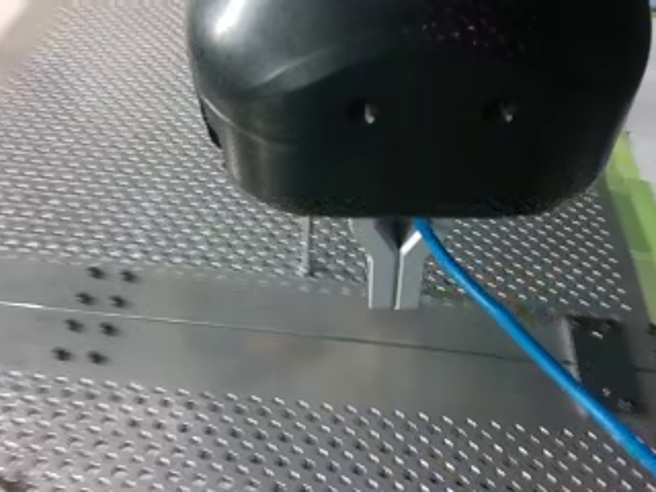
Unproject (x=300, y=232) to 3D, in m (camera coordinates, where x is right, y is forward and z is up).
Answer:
(-0.029, 0.644, 0.014)

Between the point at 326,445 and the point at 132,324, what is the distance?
0.207 m

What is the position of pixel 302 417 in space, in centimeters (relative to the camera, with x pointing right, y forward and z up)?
(-2.1, 50.6, -14.0)

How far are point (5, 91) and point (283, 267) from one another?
441 mm

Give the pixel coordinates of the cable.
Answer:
(542,359)

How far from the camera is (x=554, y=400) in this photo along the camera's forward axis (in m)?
0.525

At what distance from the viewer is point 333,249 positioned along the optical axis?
0.632m

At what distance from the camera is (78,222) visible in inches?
25.26

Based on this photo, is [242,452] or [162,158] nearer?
[242,452]

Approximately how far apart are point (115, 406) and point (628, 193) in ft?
1.919

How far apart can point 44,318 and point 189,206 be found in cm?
18.2

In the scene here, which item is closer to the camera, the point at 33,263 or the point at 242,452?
the point at 242,452

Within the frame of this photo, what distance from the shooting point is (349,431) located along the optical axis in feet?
1.645

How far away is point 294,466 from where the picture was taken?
0.479 meters

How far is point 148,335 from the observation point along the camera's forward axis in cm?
55.4

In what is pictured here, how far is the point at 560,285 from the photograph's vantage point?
0.611 meters

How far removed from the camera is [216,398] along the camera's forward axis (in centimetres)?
51.5

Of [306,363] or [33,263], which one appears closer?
[306,363]
